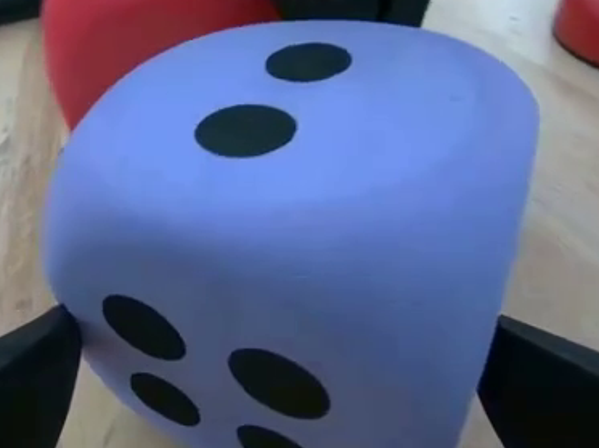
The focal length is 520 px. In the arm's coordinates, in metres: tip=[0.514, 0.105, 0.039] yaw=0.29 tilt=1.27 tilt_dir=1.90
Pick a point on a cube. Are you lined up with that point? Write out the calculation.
Cube: pixel (288, 191)
Where the gripper would land if lowered vertically: (274, 329)
Error right in the image: about 0.004 m
Error up in the image: about -0.016 m (measured in the arm's xy plane; from this camera angle, the point appears above the landing spot)
Image right, in the arm's axes = (cos(yaw), sin(yaw)) = (cos(0.29), sin(0.29)) = (0.958, 0.286)
Image up, in the arm's axes = (-sin(yaw), cos(yaw)) = (-0.286, 0.958)
Move = error right * image right + error up * image up = 0.004 * (0.958, 0.286) + (-0.016) * (-0.286, 0.958) = (0.008, -0.014) m
Goal = tip + move = (0.514, 0.105) + (0.008, -0.014) = (0.522, 0.091) m
Distance to move = sqrt(0.008^2 + (-0.014)^2) = 0.016 m
Lined up (within 0.02 m)? 0.016 < 0.02, so yes
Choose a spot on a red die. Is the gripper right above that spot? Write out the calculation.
Red die: pixel (134, 0)
Where the gripper would land if lowered vertically: (274, 329)
Error right in the image: about -0.025 m
Error up in the image: about 0.061 m
Image right, in the arm's axes = (cos(yaw), sin(yaw)) = (cos(0.29), sin(0.29)) = (0.958, 0.286)
Image up, in the arm's axes = (-sin(yaw), cos(yaw)) = (-0.286, 0.958)
Move = error right * image right + error up * image up = -0.025 * (0.958, 0.286) + 0.061 * (-0.286, 0.958) = (-0.041, 0.051) m
Goal = tip + move = (0.514, 0.105) + (-0.041, 0.051) = (0.473, 0.156) m
Distance to move = sqrt((-0.041)^2 + 0.051^2) = 0.065 m
Lined up (within 0.02 m)? 0.065 >= 0.02, so no
